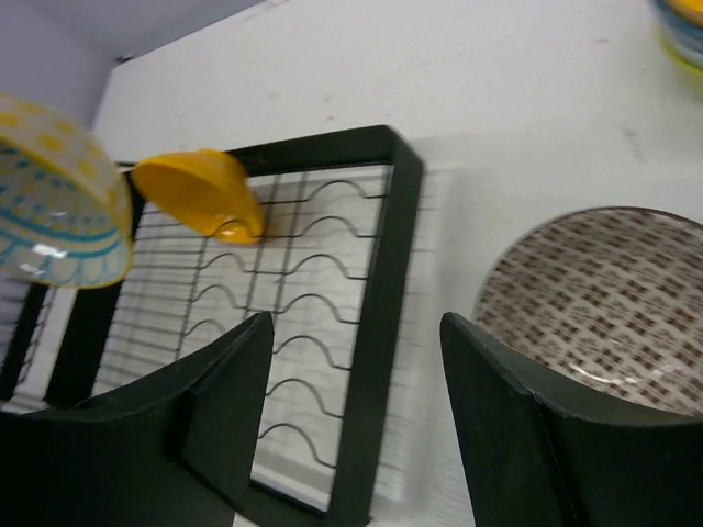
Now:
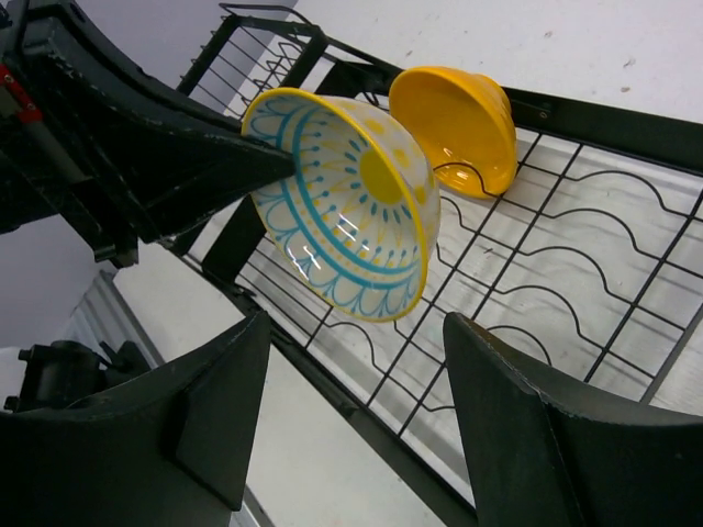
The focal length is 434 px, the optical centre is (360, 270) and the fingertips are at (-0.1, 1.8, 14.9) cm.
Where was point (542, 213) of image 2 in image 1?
[290, 236]
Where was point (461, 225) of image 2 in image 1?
[244, 270]
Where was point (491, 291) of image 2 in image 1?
[275, 314]
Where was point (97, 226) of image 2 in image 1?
out of view
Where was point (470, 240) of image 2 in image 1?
[252, 280]
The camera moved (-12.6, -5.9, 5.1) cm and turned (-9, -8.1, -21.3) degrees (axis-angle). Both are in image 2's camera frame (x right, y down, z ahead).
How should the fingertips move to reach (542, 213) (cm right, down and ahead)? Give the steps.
Same point in image 1: (290, 236)
Lens distortion: small
With the camera's turn undone = (290, 236) rotated by (9, 8.1, 21.3) degrees = (380, 156)
Disparity in x = 380 - 542 = -162 px
Pixels from centre = 380 - 360 = 20 px
Depth = (focal length * move right - pixels from centre * move ahead) / disparity = (434 * (-12.6) - 20 * 5.1) / (-162) = (-5468.4 - 102) / (-162) = -5570.4 / (-162) = 34.4 cm
Right of the camera = (x - centre x) * depth / focal length = (542 - 360) * 34.4 / 434 = 14.4 cm
Down from the camera = (y - centre y) * depth / focal length = (213 - 270) * 34.4 / 434 = -4.5 cm
From the fingertips = (right, down, depth) - fingertips = (14.4, -4.5, 34.4) - (-0.1, 1.8, 14.9) = (14.5, -6.3, 19.5) cm
Would the fingertips close on that exact spot? no
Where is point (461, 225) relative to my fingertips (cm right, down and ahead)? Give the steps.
Same point in image 1: (244, 270)
Lens distortion: small
With the camera's turn undone = (244, 270) rotated by (9, 8.1, 21.3) degrees = (325, 173)
Disparity in x = 325 - 461 = -136 px
Pixels from centre = 325 - 360 = -35 px
Depth = (focal length * move right - pixels from centre * move ahead) / disparity = (434 * (-12.6) - (-35) * 5.1) / (-136) = (-5468.4 - (-178.5)) / (-136) = -5289.9 / (-136) = 38.9 cm
Right of the camera = (x - centre x) * depth / focal length = (461 - 360) * 38.9 / 434 = 9.1 cm
Down from the camera = (y - centre y) * depth / focal length = (225 - 270) * 38.9 / 434 = -4.0 cm
From the fingertips = (right, down, depth) - fingertips = (9.1, -4.0, 38.9) - (-0.1, 1.8, 14.9) = (9.2, -5.8, 24.0) cm
Would the fingertips close on that exact spot? no
